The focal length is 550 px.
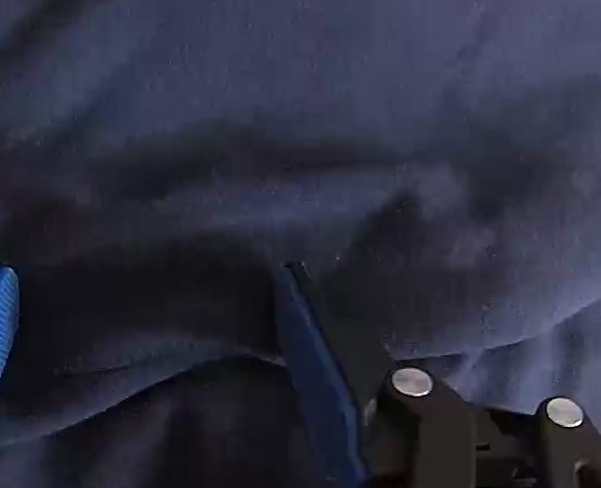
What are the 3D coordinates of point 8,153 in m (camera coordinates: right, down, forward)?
(-0.058, -0.017, 0.096)

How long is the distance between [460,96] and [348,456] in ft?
0.335

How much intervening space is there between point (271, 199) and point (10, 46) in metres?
0.064

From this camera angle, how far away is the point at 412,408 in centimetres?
7.9

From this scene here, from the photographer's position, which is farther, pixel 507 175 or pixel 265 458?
pixel 507 175

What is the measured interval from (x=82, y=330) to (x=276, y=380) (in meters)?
0.042

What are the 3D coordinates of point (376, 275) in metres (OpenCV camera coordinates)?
(0.017, 0.007, 0.122)

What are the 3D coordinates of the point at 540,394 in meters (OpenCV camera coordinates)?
(0.072, 0.045, 0.145)

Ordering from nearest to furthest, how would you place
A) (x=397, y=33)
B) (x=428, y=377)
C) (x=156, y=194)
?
1. (x=428, y=377)
2. (x=156, y=194)
3. (x=397, y=33)

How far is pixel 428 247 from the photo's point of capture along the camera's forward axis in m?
0.127

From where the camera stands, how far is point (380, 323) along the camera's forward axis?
0.119m

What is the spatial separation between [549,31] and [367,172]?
0.094 meters

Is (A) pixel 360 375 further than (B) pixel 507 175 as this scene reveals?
No

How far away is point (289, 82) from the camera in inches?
4.74

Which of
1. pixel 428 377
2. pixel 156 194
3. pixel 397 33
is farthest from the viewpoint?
pixel 397 33

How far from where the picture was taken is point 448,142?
0.140 meters

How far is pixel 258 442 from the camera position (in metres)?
0.111

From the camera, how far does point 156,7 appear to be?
106 mm

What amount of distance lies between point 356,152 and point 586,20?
0.395 feet

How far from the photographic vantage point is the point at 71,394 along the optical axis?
9.6 centimetres

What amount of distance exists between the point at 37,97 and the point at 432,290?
0.312 ft

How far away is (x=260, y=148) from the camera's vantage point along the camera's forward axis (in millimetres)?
117
